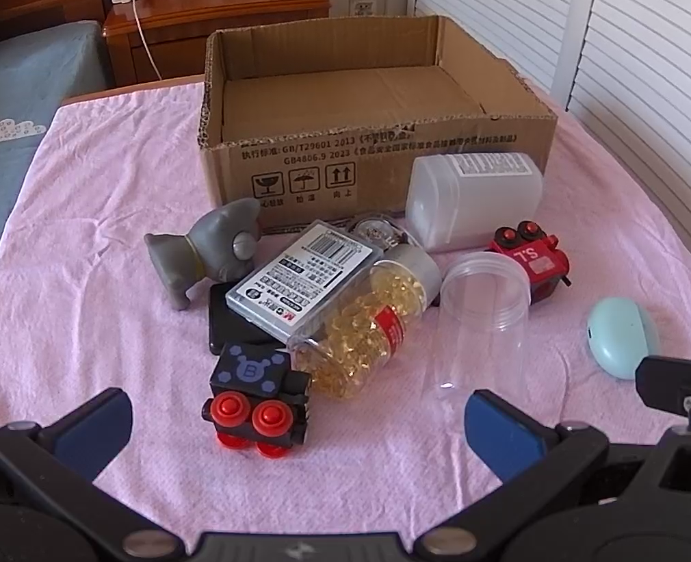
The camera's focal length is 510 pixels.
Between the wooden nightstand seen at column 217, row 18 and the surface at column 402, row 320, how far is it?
roughly 35.0 inches

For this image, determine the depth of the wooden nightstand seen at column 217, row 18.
roughly 36.1 inches

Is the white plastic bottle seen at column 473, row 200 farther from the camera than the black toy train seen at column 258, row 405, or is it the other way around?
the white plastic bottle

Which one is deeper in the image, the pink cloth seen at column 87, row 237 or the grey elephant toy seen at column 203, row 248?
the pink cloth

